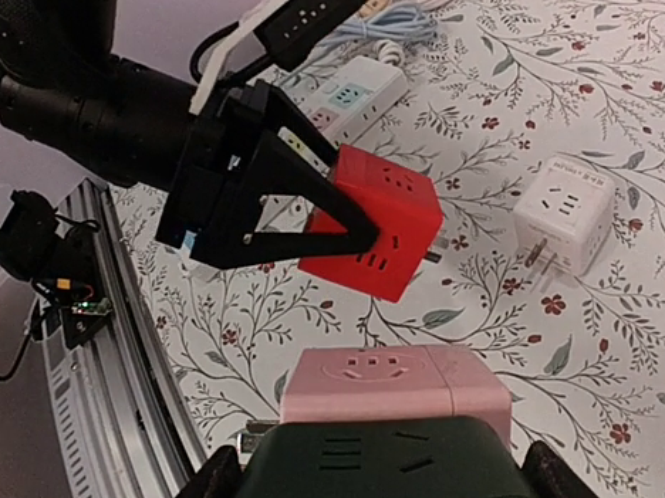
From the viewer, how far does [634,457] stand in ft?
0.79

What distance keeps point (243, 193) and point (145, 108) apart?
0.07 m

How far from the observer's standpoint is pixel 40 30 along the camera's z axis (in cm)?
14.8

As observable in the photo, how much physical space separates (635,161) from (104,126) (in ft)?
1.27

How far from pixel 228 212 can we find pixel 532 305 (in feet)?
0.75

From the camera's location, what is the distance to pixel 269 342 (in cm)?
40.3

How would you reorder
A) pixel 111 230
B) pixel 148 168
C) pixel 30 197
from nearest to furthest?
pixel 148 168 → pixel 30 197 → pixel 111 230

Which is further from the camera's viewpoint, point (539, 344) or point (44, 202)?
point (44, 202)

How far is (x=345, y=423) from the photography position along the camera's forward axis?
0.11 m

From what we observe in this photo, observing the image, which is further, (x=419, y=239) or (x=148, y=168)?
(x=419, y=239)

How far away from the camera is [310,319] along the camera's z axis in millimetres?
398

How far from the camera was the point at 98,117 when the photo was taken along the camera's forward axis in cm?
20.6

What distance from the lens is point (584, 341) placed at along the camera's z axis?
0.967 ft

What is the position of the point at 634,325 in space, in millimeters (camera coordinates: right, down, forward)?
(204, 55, 283)

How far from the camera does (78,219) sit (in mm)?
649

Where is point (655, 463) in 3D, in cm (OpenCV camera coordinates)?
(19.4, 13.6, 23.2)

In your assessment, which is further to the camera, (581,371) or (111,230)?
(111,230)

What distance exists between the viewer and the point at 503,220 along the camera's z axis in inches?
14.65

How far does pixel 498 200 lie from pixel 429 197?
0.519 ft

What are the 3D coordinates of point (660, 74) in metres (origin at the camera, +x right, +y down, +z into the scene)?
(0.321, -0.171, 0.378)

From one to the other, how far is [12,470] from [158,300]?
28.7 cm

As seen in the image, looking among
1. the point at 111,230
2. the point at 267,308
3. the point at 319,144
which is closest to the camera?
the point at 319,144

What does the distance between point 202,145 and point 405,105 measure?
343mm
